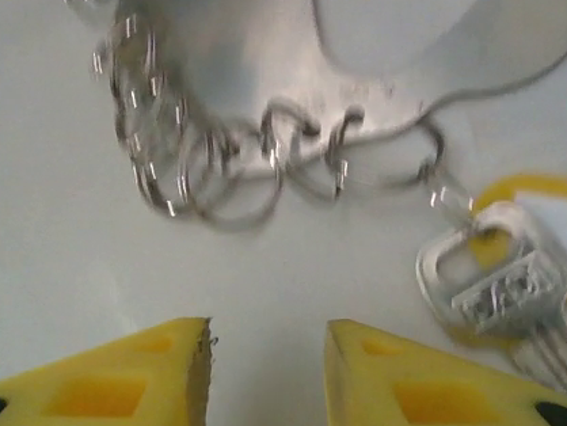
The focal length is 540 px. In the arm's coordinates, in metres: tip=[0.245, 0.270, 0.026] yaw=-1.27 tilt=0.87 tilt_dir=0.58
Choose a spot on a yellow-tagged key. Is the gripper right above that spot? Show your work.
Yellow-tagged key: pixel (495, 289)
Going straight down, the gripper lands at: (286, 345)
Error right in the picture ≈ 0.040 m
Error up in the picture ≈ 0.010 m
Picture right, in the arm's axes = (cos(yaw), sin(yaw)) = (cos(-1.27), sin(-1.27)) = (0.296, -0.955)
Picture up, in the arm's axes = (-sin(yaw), cos(yaw)) = (0.955, 0.296)
Move = error right · picture right + error up · picture up = 0.040 · (0.296, -0.955) + 0.010 · (0.955, 0.296) = (0.021, -0.035) m
Goal = tip + move = (0.245, 0.270) + (0.021, -0.035) = (0.266, 0.235) m
Length of the move = √(0.021² + (-0.035)²) = 0.041 m
Lined up (within 0.02 m)? 0.041 ≥ 0.02, so no
